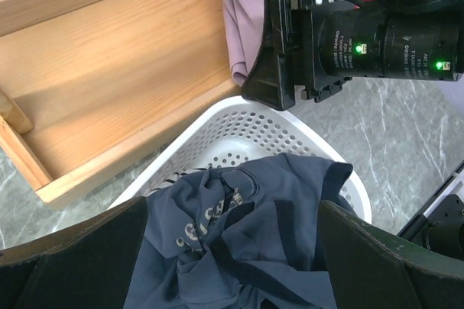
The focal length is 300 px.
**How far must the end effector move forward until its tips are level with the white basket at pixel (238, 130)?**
The gripper's remaining advance to be level with the white basket at pixel (238, 130) is 0.210 metres.

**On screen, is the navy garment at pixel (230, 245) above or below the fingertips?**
In the photo, the navy garment at pixel (230, 245) is below the fingertips.

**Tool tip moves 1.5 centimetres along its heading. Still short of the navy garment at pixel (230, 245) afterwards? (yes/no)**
Yes

